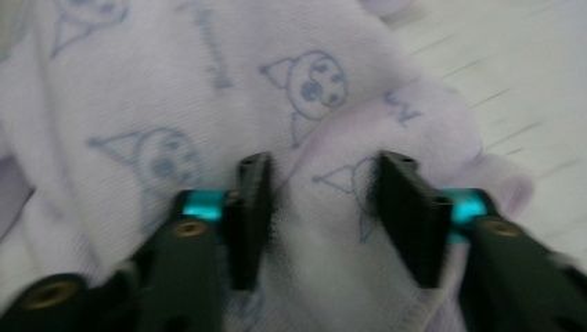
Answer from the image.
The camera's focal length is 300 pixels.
- Depth difference? the spot at <414, 137> vs. the spot at <548, 300>. I need it in mm.
- About 55 millimeters
- How far away from the viewer does the spot at <226, 79> sit in mm?
- About 113 millimeters
- Distance of the spot at <44, 219> from the lens in mm?
- About 112 millimeters
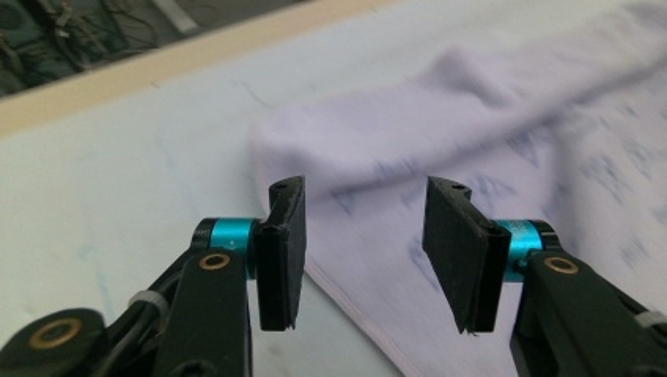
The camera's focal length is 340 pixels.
- Depth difference? the spot at <409, 311> vs. the spot at <239, 280>. I need it in mm.
- About 97 millimeters
- How far away from the viewer does the spot at <257, 36> sit in mm?
- About 290 millimeters
- Distance of the spot at <552, 195> from the lens in mm?
- About 197 millimeters
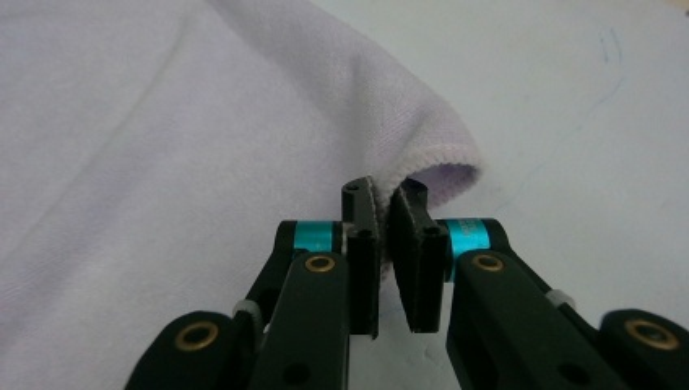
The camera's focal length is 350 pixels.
- Depth difference? the spot at <137, 98> vs. the spot at <330, 207>. I need it in mm.
- About 48 millimeters
- How far away from the viewer does the spot at <36, 67> sit in mm?
- About 189 millimeters
- Distance of the spot at <551, 160> from the lens in mm?
- About 129 millimeters
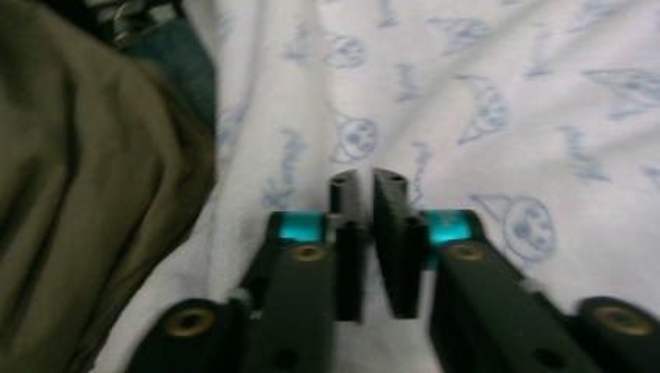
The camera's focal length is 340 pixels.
- How far away from the viewer does the spot at <399, 291> sit in mm?
- About 83 millimeters
- Distance of the spot at <456, 257> from the lens in mm?
- About 70 millimeters
